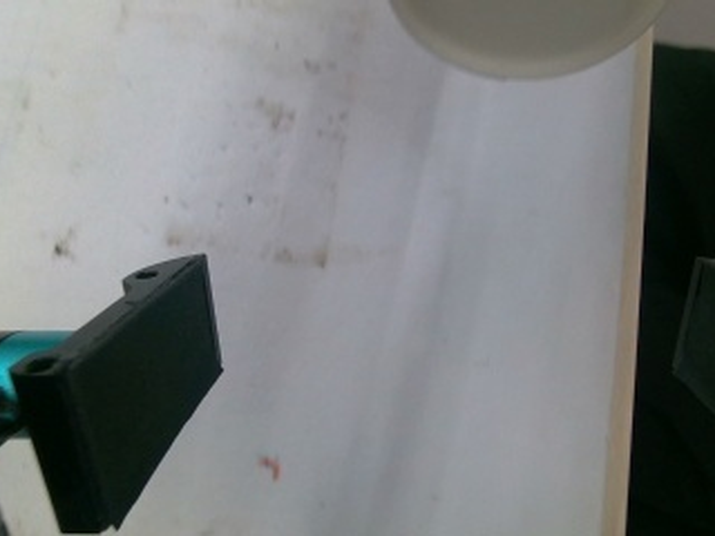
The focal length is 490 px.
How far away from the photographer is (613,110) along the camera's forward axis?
0.23 meters

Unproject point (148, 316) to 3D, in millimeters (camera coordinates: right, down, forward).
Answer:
(-33, 8, 80)

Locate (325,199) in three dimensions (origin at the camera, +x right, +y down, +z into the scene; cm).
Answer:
(-1.5, -3.2, 23.2)

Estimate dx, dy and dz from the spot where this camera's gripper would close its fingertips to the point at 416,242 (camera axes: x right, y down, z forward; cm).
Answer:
(0.8, -2.0, 11.5)

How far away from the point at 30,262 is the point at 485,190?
8.36 inches

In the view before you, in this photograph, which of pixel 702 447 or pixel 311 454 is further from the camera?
pixel 702 447

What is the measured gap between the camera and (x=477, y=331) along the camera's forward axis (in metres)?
0.22

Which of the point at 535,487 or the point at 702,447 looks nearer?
the point at 535,487

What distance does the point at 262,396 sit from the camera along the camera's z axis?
218 millimetres

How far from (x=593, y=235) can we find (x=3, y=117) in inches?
11.31

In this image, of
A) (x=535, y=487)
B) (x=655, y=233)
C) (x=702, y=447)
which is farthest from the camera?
(x=655, y=233)

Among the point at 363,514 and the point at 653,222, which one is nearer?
the point at 363,514

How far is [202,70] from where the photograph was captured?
0.807 feet

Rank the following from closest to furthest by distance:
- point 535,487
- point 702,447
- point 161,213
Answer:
point 535,487 → point 161,213 → point 702,447

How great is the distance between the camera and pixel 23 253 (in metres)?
0.23

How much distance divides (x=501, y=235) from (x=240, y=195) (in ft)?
0.41

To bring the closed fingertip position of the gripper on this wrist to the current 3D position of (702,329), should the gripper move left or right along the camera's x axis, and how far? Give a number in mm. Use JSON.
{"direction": "right", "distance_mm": 46}

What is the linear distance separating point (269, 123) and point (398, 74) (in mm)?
69

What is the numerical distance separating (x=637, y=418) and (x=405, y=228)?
23.3 centimetres

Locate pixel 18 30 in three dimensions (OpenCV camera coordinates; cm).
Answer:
(-16.5, -11.7, 25.3)

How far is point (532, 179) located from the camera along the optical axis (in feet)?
0.76

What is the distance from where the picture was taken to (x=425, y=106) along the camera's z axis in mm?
239

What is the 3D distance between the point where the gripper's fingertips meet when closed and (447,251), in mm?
117

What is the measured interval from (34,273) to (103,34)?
0.398 feet

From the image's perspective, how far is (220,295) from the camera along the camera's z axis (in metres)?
0.23

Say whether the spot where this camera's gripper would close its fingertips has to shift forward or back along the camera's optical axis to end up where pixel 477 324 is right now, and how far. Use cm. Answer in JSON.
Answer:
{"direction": "forward", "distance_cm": 10.7}

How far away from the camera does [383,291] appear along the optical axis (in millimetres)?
224
